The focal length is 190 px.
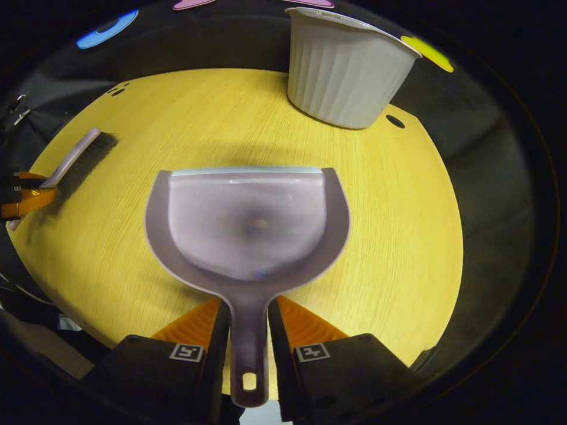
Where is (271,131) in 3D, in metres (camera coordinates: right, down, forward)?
(-0.013, -0.135, 0.257)

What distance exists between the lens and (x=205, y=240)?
0.505ft

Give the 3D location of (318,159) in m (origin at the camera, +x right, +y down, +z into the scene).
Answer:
(0.050, -0.082, 0.247)

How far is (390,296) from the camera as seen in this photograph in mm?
185

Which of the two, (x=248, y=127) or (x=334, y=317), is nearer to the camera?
(x=334, y=317)

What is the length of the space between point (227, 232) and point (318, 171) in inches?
4.33

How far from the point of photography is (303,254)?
0.540 feet

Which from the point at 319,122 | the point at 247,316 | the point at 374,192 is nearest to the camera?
the point at 247,316

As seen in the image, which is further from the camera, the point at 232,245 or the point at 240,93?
the point at 240,93

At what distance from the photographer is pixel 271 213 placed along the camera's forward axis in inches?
6.71

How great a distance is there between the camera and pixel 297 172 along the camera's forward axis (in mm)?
176

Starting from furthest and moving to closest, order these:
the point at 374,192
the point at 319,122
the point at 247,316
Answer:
the point at 319,122
the point at 374,192
the point at 247,316

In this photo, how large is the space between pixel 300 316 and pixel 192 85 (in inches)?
20.04

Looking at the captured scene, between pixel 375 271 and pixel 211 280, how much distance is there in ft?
0.59

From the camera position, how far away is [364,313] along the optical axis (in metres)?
0.17

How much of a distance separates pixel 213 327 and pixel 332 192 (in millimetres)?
159

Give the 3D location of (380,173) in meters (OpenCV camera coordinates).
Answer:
(0.150, -0.067, 0.257)

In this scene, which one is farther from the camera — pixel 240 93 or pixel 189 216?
pixel 240 93

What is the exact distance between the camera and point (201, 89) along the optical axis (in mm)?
298

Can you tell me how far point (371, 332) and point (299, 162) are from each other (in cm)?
25.9

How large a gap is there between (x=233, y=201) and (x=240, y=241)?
4.2 cm

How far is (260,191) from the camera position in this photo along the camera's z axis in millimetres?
171

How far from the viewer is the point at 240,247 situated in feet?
0.52
